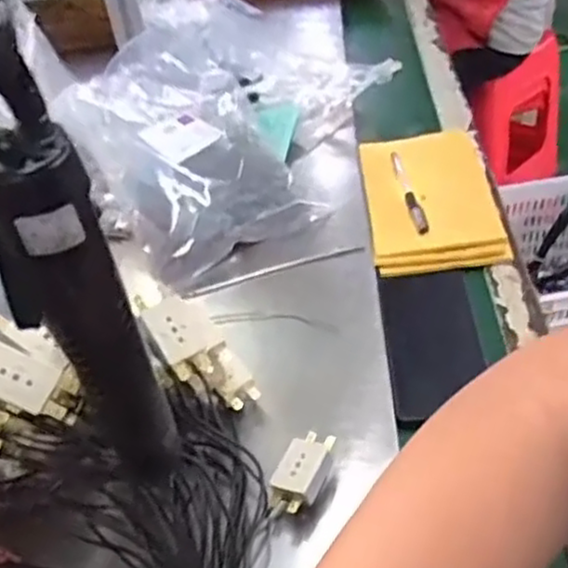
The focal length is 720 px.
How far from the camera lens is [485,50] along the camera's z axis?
1.494 m

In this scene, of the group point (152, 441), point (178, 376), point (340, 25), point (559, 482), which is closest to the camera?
point (559, 482)

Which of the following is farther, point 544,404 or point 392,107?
point 392,107

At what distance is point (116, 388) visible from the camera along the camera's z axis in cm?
35.7

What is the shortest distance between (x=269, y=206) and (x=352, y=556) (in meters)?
0.439

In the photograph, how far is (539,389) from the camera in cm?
30.2

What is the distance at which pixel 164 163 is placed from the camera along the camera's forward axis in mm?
706

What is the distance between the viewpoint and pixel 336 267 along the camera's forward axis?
0.669m

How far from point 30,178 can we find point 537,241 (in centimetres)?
157.3

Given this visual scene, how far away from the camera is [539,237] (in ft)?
5.527

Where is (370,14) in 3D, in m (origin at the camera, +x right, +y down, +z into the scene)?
(0.142, -0.415, 1.167)

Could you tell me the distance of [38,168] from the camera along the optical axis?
280 millimetres

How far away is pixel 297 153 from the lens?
0.816 metres

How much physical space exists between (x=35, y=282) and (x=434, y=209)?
1.591 ft

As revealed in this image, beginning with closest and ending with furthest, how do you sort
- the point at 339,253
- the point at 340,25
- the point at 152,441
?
the point at 152,441 → the point at 339,253 → the point at 340,25

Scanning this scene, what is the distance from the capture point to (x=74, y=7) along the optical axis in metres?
1.075

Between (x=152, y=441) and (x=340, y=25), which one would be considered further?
(x=340, y=25)

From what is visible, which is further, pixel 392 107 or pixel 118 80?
pixel 392 107

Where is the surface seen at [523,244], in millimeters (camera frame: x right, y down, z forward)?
(578, -95, 1681)

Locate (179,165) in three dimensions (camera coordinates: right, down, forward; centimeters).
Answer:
(-9.2, -10.7, 71.0)

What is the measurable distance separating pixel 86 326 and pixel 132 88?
47.2 cm

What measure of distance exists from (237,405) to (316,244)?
0.720 feet

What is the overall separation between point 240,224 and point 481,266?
22.7cm
